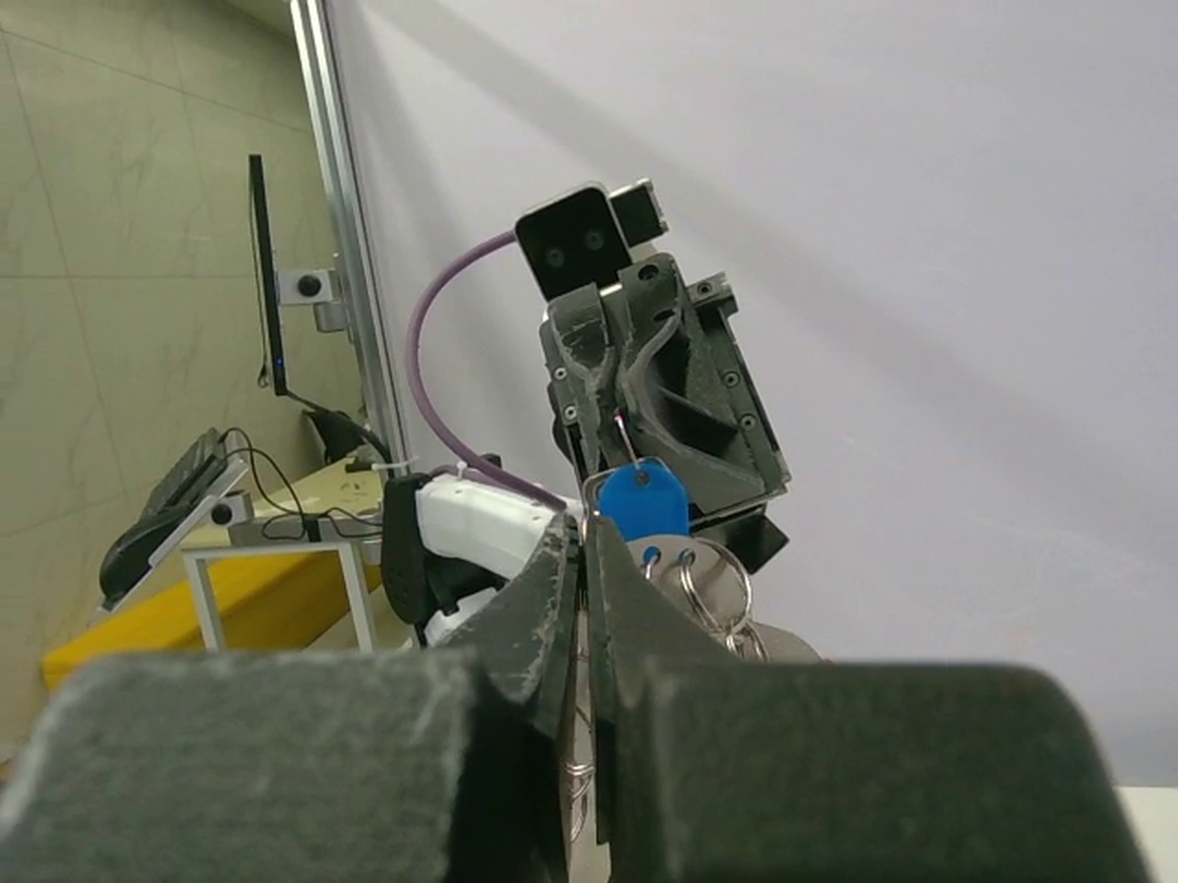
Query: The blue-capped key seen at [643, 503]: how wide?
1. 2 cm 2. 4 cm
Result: 1
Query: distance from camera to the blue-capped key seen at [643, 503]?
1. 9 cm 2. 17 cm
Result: 2
